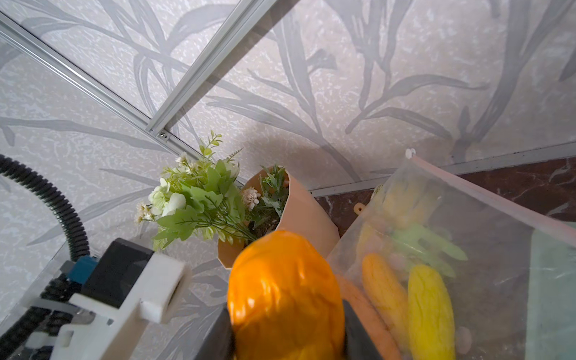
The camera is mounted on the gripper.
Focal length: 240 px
sensor-to-mango at [284, 290] distance - 0.072m
sensor-to-spot at pixel [342, 133] distance - 0.470m
sensor-to-spot at pixel [102, 285] distance - 0.130m
